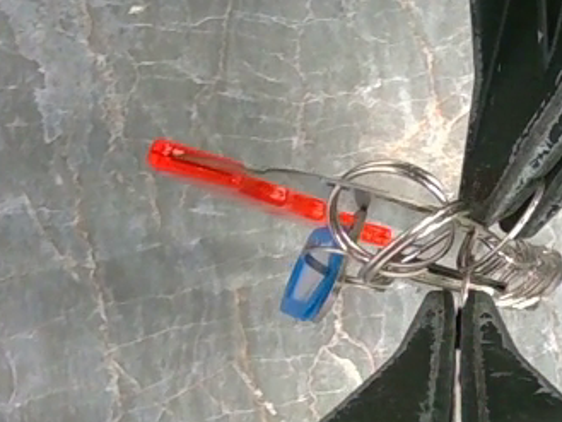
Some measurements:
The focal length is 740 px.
The spot at (311, 98) is at a depth of 12.2 inches.
Looking through the camera, the spot at (533, 209) is about 5.1 inches away.
The spot at (195, 245) has a depth from the camera of 11.9 inches.
Between the spot at (311, 98) and the spot at (195, 245), the distance is 2.9 inches.
Of the spot at (506, 366) and the spot at (207, 255), the one farther from the camera is the spot at (207, 255).
Relative to the camera, the spot at (352, 2) sits at a depth of 12.4 inches.
Seen from the camera, the spot at (14, 82) lies at a depth of 11.7 inches.
